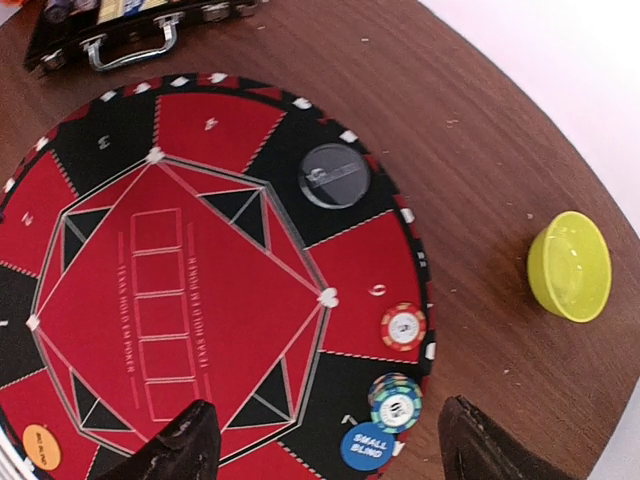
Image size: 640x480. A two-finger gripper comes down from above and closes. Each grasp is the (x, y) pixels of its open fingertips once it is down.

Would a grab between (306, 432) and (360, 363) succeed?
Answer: No

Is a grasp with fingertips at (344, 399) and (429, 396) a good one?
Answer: Yes

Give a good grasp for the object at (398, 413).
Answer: [[364, 430], [411, 367]]

